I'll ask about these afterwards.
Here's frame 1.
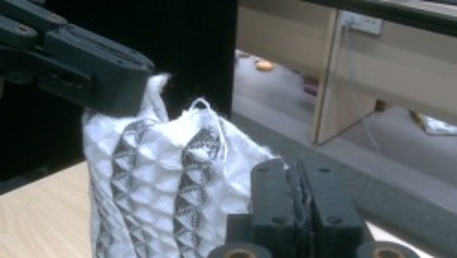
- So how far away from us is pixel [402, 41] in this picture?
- Pixel [402, 41] is at a depth of 154 cm.
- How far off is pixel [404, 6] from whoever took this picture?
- The z-distance from the camera to pixel [404, 6] is 135 cm.
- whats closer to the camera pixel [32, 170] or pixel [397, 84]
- Comparing how far pixel [32, 170] and pixel [397, 84] are from the camera, the nearer is pixel [32, 170].
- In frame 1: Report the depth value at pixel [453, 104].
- The scene depth at pixel [453, 104] is 149 cm.
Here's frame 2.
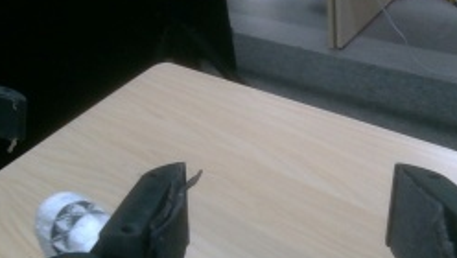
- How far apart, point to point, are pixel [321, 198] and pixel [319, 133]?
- Pixel [321, 198] and pixel [319, 133] are 10 cm apart.
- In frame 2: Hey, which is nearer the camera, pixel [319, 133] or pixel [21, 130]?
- When pixel [319, 133] and pixel [21, 130] are compared by distance to the camera, the closer is pixel [21, 130].
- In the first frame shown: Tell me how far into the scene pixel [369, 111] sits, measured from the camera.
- Pixel [369, 111] sits 222 cm from the camera.
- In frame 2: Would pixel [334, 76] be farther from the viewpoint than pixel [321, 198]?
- yep
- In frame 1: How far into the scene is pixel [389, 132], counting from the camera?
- The scene depth at pixel [389, 132] is 209 cm.
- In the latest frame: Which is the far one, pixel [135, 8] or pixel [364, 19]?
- Of pixel [135, 8] and pixel [364, 19], the more distant from the viewpoint is pixel [364, 19].
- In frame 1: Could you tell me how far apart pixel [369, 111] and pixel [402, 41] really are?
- The distance separating pixel [369, 111] and pixel [402, 41] is roughly 73 cm.
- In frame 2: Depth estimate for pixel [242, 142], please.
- In camera coordinates, pixel [242, 142] has a depth of 50 cm.
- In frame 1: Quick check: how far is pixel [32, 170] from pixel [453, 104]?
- The vector from pixel [32, 170] to pixel [453, 104] has a length of 149 cm.
